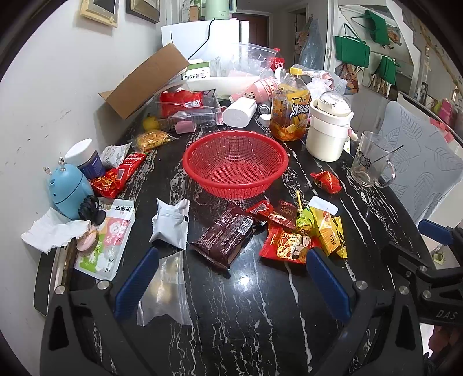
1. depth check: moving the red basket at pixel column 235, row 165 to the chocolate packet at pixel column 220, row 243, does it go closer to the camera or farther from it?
closer
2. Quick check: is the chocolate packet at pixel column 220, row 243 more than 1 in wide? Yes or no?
yes
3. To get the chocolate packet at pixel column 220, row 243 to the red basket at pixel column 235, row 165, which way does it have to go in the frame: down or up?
up
